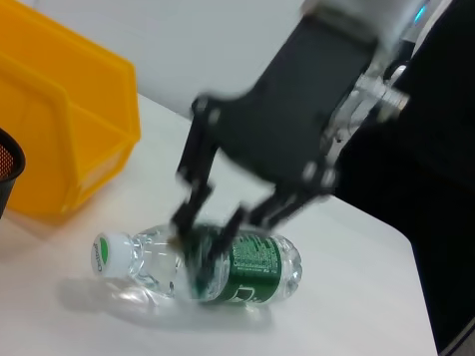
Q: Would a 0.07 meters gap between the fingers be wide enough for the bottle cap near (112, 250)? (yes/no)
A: Yes.
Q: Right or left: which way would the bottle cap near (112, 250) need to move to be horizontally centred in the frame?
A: right
